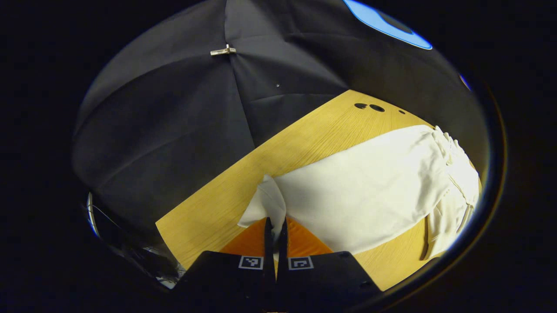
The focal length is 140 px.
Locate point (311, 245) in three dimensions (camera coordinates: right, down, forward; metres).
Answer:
(0.025, 0.073, 0.085)

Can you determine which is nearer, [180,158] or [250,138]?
[180,158]

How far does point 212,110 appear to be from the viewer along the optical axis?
1.465 feet

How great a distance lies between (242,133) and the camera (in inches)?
22.41

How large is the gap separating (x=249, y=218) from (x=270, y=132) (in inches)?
18.47

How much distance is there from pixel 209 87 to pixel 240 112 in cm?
17.9

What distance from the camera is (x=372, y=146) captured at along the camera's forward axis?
219mm

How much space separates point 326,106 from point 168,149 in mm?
568

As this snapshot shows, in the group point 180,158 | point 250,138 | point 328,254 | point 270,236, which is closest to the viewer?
point 328,254

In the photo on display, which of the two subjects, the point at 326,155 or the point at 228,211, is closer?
the point at 228,211

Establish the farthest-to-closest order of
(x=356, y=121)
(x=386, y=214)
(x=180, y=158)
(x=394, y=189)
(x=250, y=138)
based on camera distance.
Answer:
(x=250, y=138), (x=180, y=158), (x=356, y=121), (x=394, y=189), (x=386, y=214)

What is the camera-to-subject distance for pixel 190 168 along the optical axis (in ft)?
1.62

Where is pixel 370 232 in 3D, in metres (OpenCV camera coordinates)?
(0.111, 0.099, 0.118)

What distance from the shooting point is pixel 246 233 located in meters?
0.10

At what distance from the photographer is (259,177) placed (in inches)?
8.07

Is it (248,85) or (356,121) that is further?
(248,85)

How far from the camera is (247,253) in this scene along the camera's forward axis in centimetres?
7.3

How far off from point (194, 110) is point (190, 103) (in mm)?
33

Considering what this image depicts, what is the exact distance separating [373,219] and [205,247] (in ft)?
0.71

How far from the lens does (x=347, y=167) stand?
195mm

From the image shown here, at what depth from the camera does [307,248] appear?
8.1 cm

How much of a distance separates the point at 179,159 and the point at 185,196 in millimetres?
216

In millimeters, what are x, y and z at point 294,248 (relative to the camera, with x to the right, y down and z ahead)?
(12, 73, 82)
